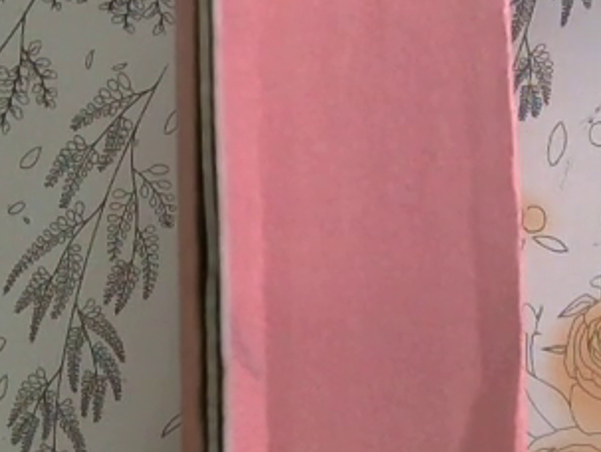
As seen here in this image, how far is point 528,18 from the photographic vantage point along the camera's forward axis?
19.7cm

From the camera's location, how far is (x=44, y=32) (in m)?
0.203

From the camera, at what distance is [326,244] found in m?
0.061

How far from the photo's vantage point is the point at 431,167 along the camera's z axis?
0.063 metres

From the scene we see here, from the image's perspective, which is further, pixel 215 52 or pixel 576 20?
pixel 576 20

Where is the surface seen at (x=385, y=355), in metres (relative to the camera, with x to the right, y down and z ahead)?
(0.007, 0.010, 0.061)

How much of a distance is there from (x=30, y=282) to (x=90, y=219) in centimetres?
2.2

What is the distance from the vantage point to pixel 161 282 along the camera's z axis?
0.637 ft

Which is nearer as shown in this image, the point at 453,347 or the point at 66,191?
the point at 453,347

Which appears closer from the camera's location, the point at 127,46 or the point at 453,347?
the point at 453,347

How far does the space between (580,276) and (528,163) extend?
3.1 cm

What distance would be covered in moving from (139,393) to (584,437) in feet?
0.359

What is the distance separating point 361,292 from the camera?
61 mm

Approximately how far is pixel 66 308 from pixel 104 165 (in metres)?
0.037

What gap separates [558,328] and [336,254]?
143 mm

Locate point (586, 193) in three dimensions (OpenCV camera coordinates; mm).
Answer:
(72, -8, 191)

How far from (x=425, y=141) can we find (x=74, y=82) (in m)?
0.157

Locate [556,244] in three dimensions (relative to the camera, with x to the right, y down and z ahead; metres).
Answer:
(0.064, 0.005, 0.190)

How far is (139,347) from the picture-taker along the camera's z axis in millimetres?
193

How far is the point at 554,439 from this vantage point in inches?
7.27

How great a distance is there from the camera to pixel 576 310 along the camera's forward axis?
0.617 feet
